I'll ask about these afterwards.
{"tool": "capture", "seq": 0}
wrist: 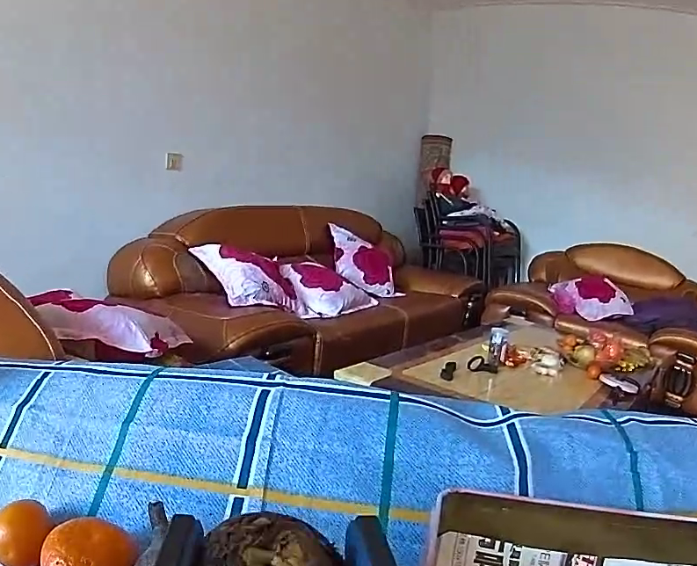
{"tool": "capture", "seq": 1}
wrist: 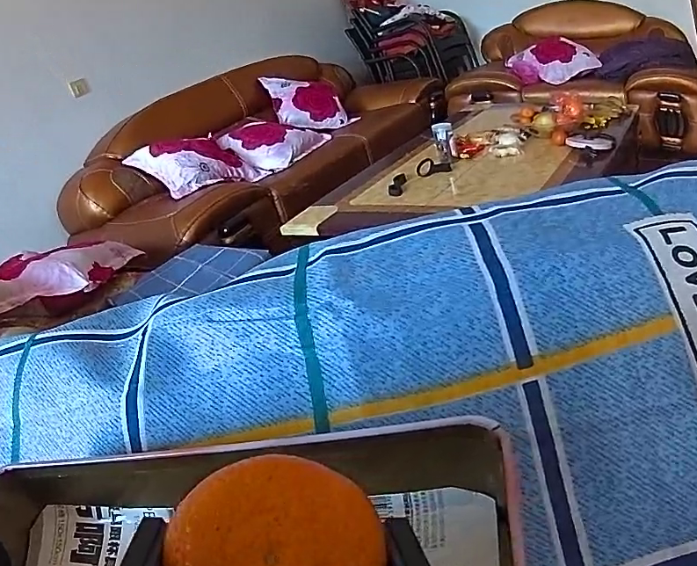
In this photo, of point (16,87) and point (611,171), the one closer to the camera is point (611,171).
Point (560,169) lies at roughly 1.33 m from the camera.
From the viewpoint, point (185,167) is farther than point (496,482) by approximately 1.91 m.
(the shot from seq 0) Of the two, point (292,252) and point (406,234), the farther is point (406,234).
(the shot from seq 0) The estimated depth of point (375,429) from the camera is 0.30 m.
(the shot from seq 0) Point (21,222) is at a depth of 2.00 m.
